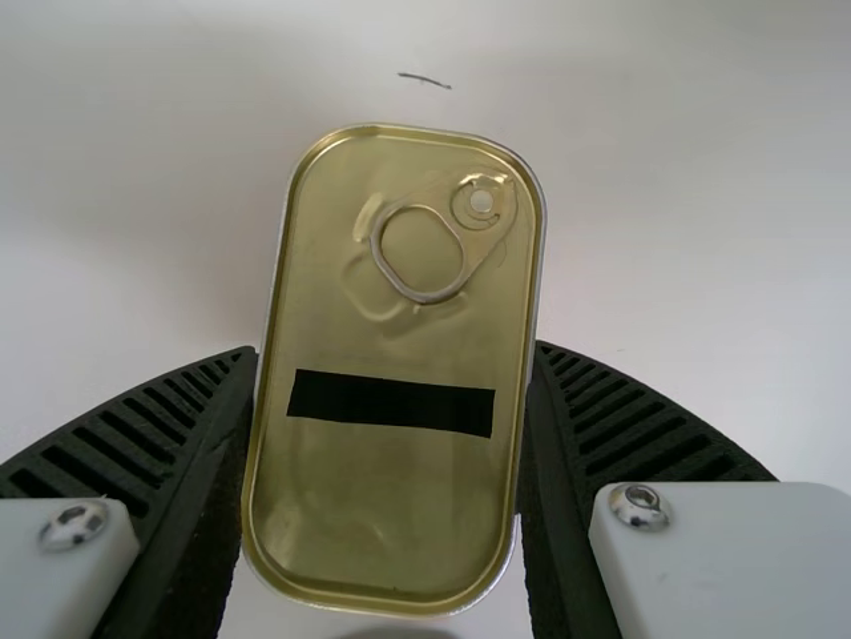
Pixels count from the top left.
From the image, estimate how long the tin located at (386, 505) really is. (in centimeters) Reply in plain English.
The true length of the tin located at (386, 505), not its pixel size, is 10.5 centimetres.

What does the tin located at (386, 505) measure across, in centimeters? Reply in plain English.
In reality, the tin located at (386, 505) is 5.8 centimetres wide.

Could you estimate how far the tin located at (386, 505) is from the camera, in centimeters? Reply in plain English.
Looking through the camera, the tin located at (386, 505) is about 11.0 centimetres away.

